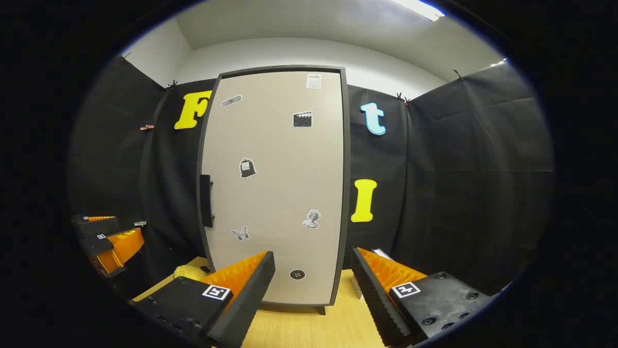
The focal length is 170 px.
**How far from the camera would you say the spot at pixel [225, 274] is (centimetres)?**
It's 8.5 centimetres away.

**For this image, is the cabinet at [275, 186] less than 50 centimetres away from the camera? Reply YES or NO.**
YES

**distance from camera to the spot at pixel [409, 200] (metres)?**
Approximately 0.923 metres.

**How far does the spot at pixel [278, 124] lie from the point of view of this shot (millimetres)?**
380 millimetres from the camera.

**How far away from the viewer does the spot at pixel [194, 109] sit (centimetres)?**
Somewhere near 75.8 centimetres.

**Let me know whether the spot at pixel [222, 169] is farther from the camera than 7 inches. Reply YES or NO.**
YES

